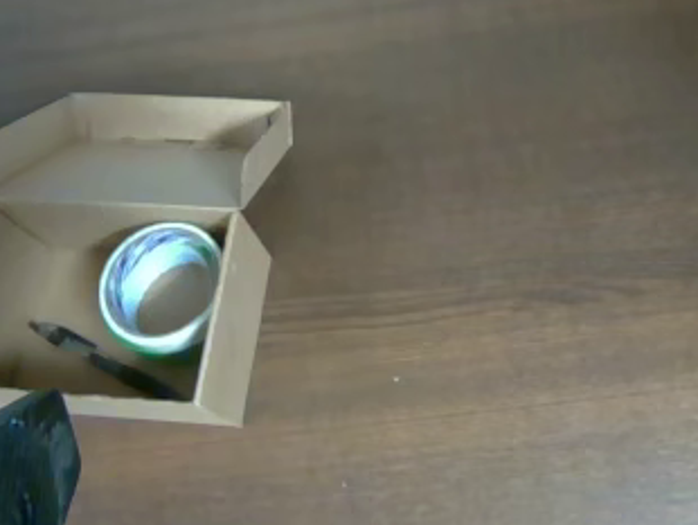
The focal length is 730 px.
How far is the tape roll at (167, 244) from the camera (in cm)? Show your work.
Actual size ≈ 9.1 cm
Edge pixels: (146, 351), (167, 225)
Size in the image = √((167 − 146)² + (351 − 225)²) = 128 px
Depth = focal length × actual size ÷ size in the image = 730 × 9.1 ÷ 128 = 51.9 cm
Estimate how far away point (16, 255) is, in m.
0.560
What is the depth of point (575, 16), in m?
0.701
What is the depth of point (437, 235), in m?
0.603
